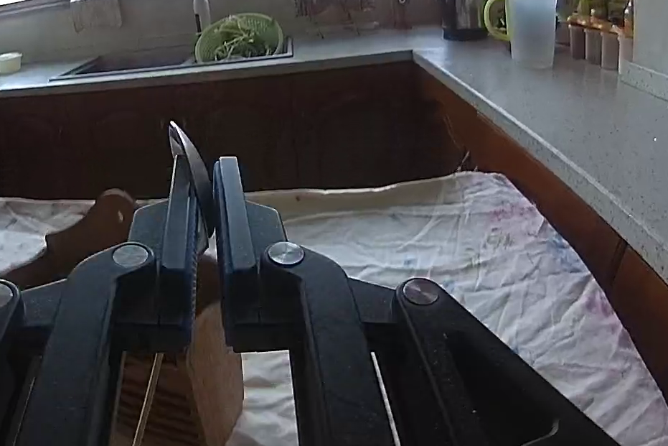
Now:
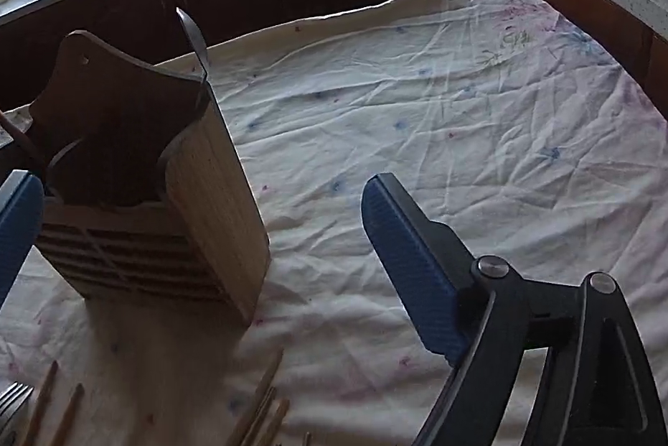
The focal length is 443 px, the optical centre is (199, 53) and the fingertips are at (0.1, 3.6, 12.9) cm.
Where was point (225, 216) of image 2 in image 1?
[220, 379]
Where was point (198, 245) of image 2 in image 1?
[195, 403]
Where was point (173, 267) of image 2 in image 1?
[163, 412]
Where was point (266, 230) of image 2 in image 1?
[243, 388]
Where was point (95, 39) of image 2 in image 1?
[128, 198]
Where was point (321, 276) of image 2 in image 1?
[287, 434]
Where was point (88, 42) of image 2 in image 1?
[123, 201]
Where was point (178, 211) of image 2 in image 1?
[189, 376]
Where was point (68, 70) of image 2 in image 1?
[102, 221]
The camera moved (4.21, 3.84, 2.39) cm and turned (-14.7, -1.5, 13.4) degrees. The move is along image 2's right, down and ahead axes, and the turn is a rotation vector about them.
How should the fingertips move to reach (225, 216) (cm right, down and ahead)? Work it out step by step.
Match in image 1: (220, 379)
Lens distortion: too large to triangulate
Depth by eye ~ 22.9 cm
Right of the camera ~ 1.4 cm
Down from the camera ~ 8.8 cm
From the fingertips = (right, down, depth) - fingertips = (1.4, 8.8, 22.9) - (0.1, 3.6, 12.9) = (1.3, 5.2, 10.0) cm
Between the fingers? no
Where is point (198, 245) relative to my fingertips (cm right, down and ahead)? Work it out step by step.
Match in image 1: (195, 403)
Lens distortion: too large to triangulate
Depth by eye ~ 20.4 cm
Right of the camera ~ -0.1 cm
Down from the camera ~ 9.4 cm
From the fingertips = (right, down, depth) - fingertips = (-0.1, 9.4, 20.4) - (0.1, 3.6, 12.9) = (-0.2, 5.8, 7.5) cm
Between the fingers? no
